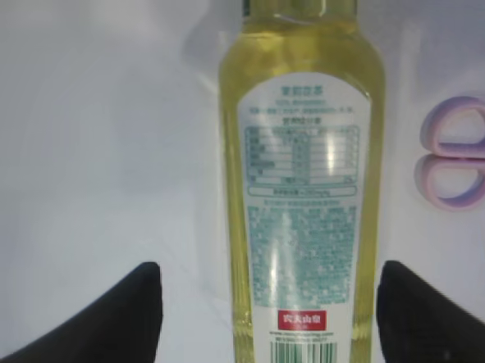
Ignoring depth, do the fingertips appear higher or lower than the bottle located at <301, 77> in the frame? Lower.
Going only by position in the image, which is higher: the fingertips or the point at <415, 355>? The fingertips.
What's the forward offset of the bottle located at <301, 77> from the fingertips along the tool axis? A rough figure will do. 0.03 metres forward.
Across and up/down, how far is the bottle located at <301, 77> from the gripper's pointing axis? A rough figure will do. 0.01 metres right, 0.06 metres up.
